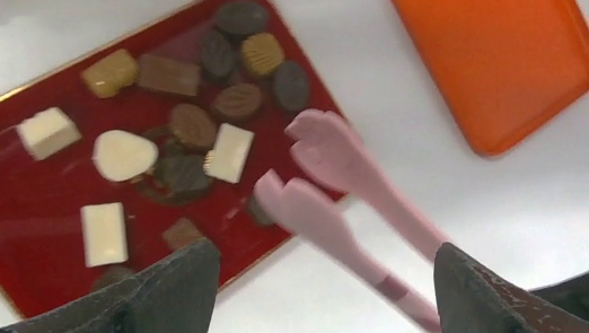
Input: Is the spot at (188, 139) at a shallower depth than the spot at (368, 85)? True or false?
Output: True
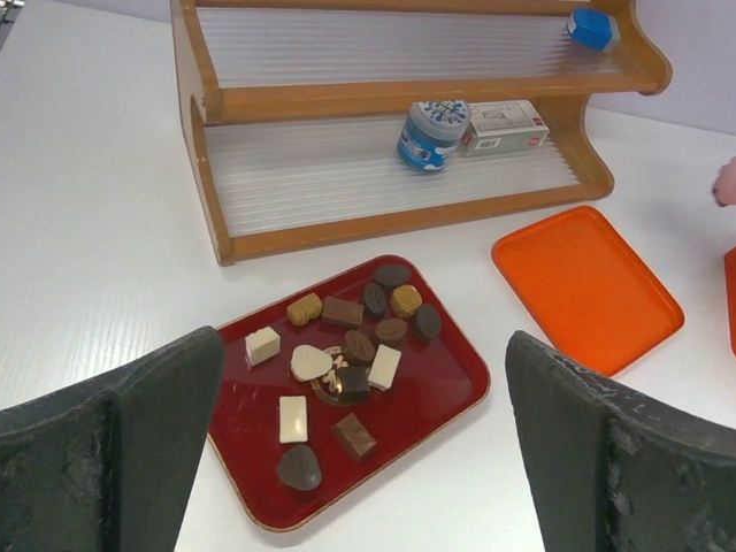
Input: Is the spot at (587, 429) at a shallower depth than the spot at (554, 319)? True or false?
Output: True
